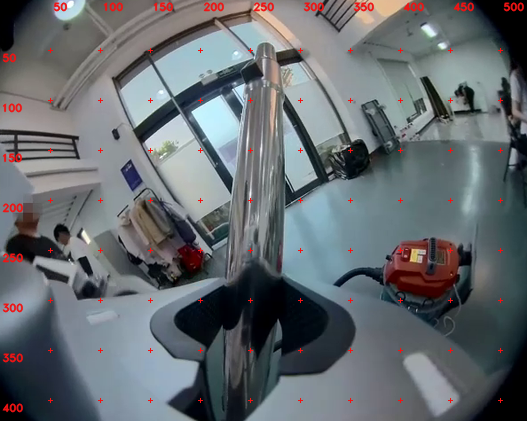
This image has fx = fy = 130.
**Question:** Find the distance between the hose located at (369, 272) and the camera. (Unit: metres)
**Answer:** 0.54

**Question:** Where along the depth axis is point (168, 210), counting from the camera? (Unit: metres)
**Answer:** 1.67

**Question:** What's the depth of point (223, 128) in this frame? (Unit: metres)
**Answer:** 2.02

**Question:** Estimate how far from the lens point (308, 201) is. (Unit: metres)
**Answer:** 2.25

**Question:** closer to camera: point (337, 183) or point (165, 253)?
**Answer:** point (165, 253)

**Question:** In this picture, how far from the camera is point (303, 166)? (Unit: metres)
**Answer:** 2.45

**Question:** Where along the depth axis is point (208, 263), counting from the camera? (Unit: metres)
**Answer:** 2.10

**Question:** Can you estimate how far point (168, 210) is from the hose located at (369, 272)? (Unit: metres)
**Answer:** 2.20

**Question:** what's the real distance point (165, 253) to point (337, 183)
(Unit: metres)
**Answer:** 3.07

